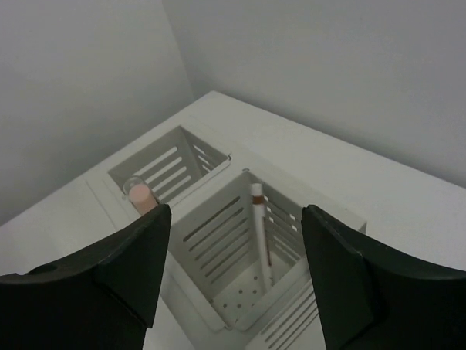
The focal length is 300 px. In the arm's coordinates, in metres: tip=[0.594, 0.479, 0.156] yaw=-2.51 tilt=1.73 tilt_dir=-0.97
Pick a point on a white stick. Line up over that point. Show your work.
White stick: pixel (257, 189)
Spot straight below the gripper: (275, 338)
Error right in the image ≈ 0.007 m (as if seen from straight overhead; perspective puts the point's pixel left of the landing spot)
Error up in the image ≈ 0.047 m
Image right, in the arm's axes = (cos(yaw), sin(yaw)) = (cos(-2.51), sin(-2.51)) = (-0.807, -0.590)
Image up, in the arm's axes = (-sin(yaw), cos(yaw)) = (0.590, -0.807)
Move = error right × image right + error up × image up = 0.007 × (-0.807, -0.590) + 0.047 × (0.590, -0.807) = (0.022, -0.042) m
Goal = tip + move = (0.594, 0.479) + (0.022, -0.042) = (0.616, 0.437) m
Distance to move = √(0.022² + (-0.042)²) = 0.047 m
Lined up to begin with (within 0.02 m)? 0.047 ≥ 0.02, so no
